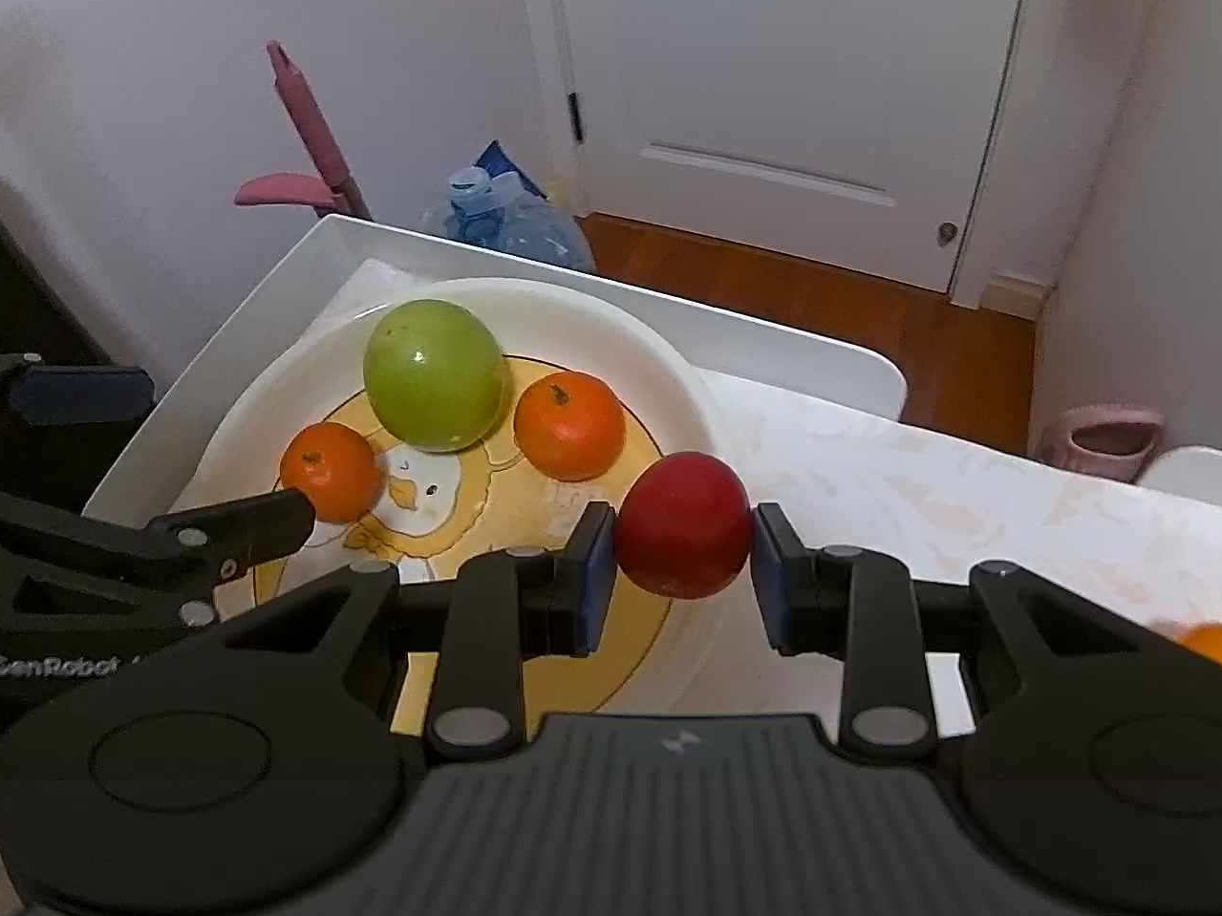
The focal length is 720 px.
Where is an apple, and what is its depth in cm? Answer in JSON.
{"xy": [432, 370], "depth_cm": 23.4}
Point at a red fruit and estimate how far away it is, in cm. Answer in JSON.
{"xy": [687, 524], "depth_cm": 13.3}
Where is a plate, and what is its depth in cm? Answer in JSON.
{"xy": [448, 507], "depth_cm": 24.9}
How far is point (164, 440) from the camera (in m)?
0.24
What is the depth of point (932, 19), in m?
0.93
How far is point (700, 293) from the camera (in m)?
1.38
